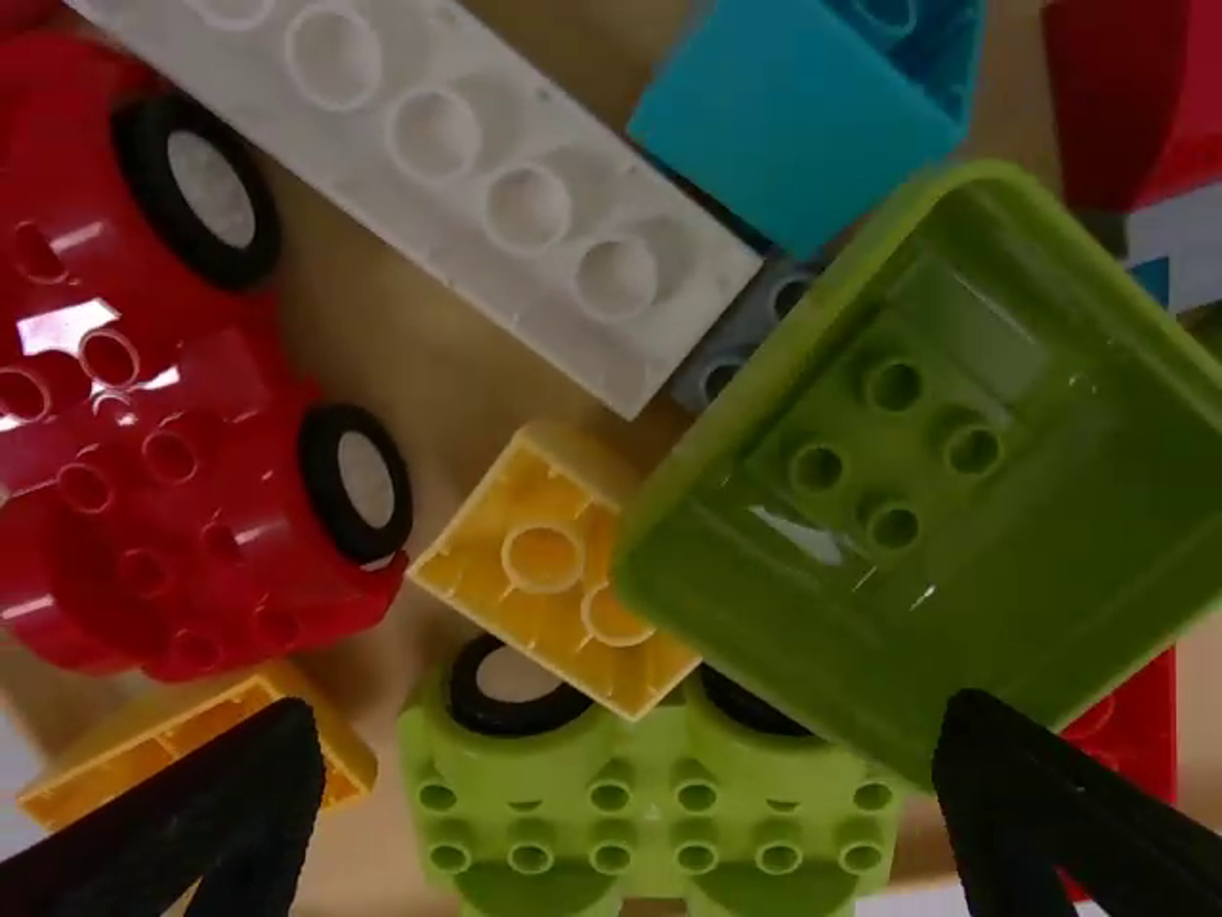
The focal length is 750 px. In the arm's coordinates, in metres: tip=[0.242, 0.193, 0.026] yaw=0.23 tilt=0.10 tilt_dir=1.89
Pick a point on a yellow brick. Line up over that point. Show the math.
Yellow brick: at (547, 553)
Where the gripper would land: (631, 634)
Offset right in the image ≈ -0.014 m
Offset up in the image ≈ 0.011 m
Image right, in the arm's axes = (cos(yaw), sin(yaw)) = (cos(0.23), sin(0.23)) = (0.974, 0.228)
Image up, in the arm's axes = (-sin(yaw), cos(yaw)) = (-0.228, 0.974)
Move = offset right · image right + offset up · image up = -0.014 · (0.974, 0.228) + 0.011 · (-0.228, 0.974) = (-0.016, 0.008) m
Goal = tip + move = (0.242, 0.193) + (-0.016, 0.008) = (0.226, 0.201) m
Distance to move = √((-0.016)² + 0.008²) = 0.018 m
Lined up to begin with (within 0.02 m)? 0.018 < 0.02, so yes
